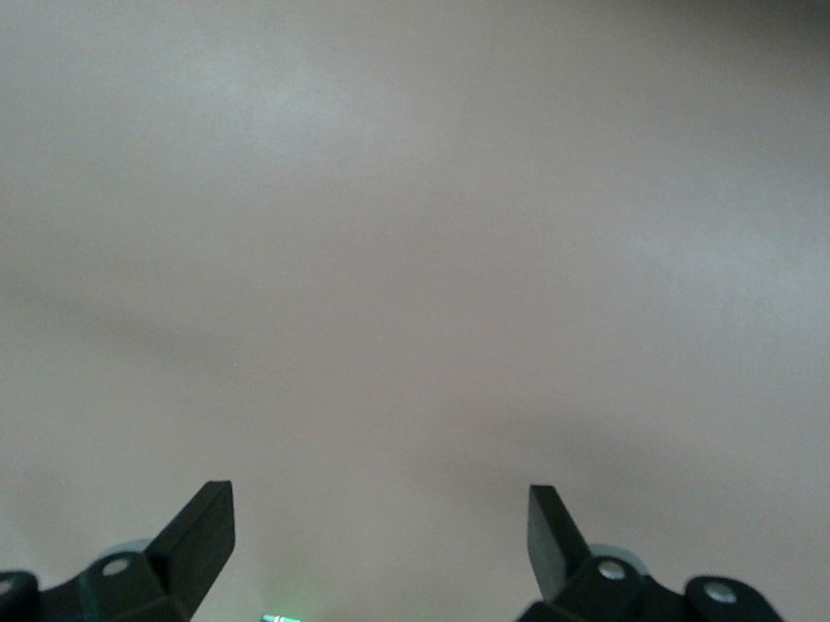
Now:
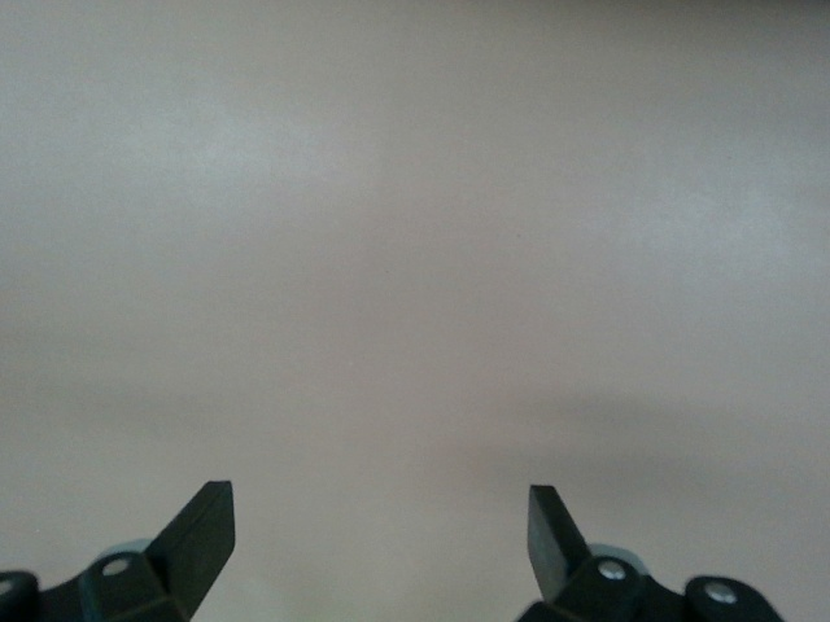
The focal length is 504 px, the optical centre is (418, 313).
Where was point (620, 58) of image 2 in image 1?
[716, 83]
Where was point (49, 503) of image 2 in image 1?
[52, 413]
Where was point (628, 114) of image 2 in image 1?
[710, 142]
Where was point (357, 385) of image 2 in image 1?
[380, 358]
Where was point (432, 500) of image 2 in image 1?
[431, 487]
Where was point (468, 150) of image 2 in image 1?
[542, 146]
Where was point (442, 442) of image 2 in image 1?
[453, 432]
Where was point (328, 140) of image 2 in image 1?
[403, 107]
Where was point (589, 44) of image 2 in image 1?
[687, 62]
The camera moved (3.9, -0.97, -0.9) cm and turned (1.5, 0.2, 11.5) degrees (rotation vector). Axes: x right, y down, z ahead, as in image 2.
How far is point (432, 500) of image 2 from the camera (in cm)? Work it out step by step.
Same point in image 1: (431, 487)
Lens distortion: small
Corrected for the turn = (431, 487) rotated by (-1.5, -0.2, -11.5) degrees = (465, 496)
Shift in x = 465 - 432 = 33 px
Pixels from centre = 465 - 418 = 47 px
Depth = (focal length * move right - pixels from centre * move ahead) / shift = (504 * 3.9 - 47 * (-0.9)) / 33 = (1965.6 - (-42.3)) / 33 = 2007.9 / 33 = 60.8 cm
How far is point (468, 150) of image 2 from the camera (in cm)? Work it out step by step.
Same point in image 1: (542, 146)
Lens distortion: small
Corrected for the turn = (542, 146) rotated by (-1.5, -0.2, -11.5) degrees = (505, 140)
Shift in x = 505 - 468 = 37 px
Pixels from centre = 505 - 418 = 87 px
Depth = (focal length * move right - pixels from centre * move ahead) / shift = (504 * 3.9 - 87 * (-0.9)) / 37 = (1965.6 - (-78.3)) / 37 = 2043.9 / 37 = 55.2 cm
